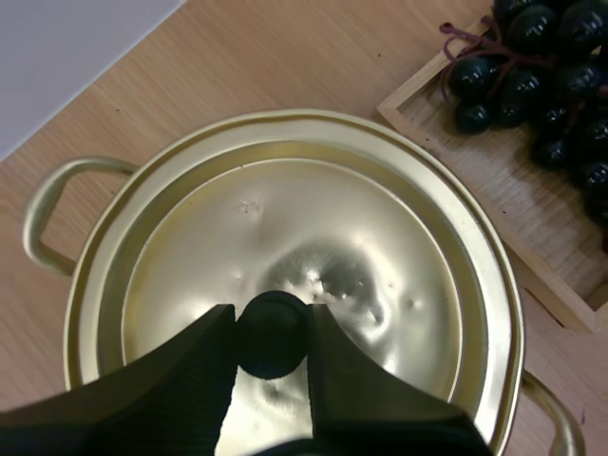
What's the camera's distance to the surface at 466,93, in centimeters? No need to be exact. 19 centimeters.
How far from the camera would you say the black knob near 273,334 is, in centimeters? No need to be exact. 12 centimeters.
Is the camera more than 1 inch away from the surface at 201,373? Yes.
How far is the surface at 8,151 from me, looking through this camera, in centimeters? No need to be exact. 24 centimeters.
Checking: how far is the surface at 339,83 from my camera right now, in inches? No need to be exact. 9 inches.
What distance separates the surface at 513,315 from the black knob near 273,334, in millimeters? 88 millimeters.
